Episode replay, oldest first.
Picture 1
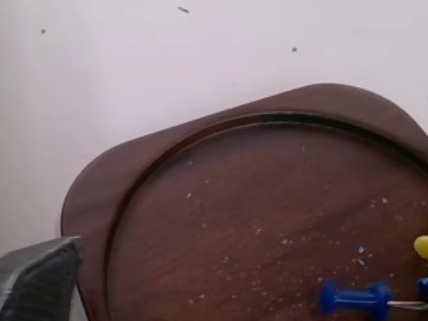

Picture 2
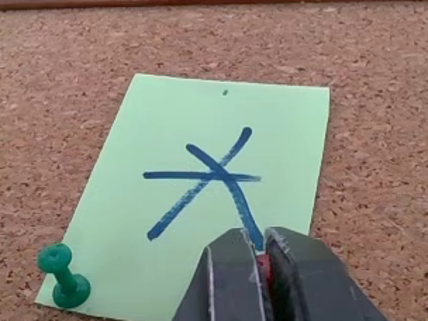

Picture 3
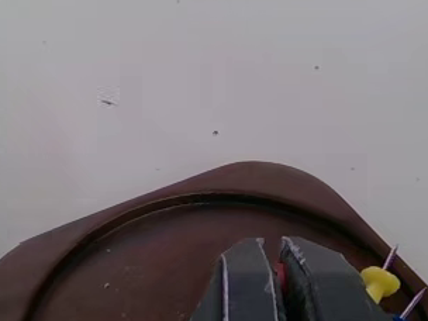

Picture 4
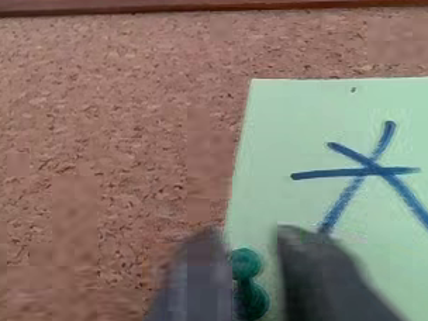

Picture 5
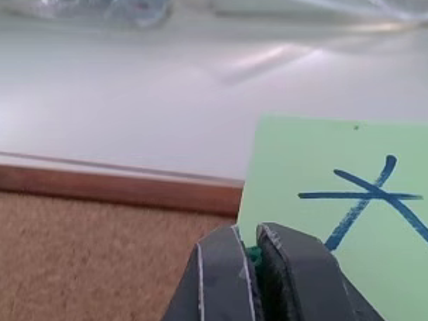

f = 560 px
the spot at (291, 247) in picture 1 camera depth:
13 cm
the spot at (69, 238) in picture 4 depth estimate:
12 cm
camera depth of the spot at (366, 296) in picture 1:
12 cm
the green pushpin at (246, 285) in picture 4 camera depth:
10 cm
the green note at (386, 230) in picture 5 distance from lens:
17 cm
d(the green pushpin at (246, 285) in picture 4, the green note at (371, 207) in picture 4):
4 cm
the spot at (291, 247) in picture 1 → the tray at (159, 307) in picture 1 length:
3 cm
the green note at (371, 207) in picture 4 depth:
12 cm
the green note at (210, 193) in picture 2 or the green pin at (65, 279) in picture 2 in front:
the green pin
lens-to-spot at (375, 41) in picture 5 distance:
38 cm
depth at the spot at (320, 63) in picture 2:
16 cm
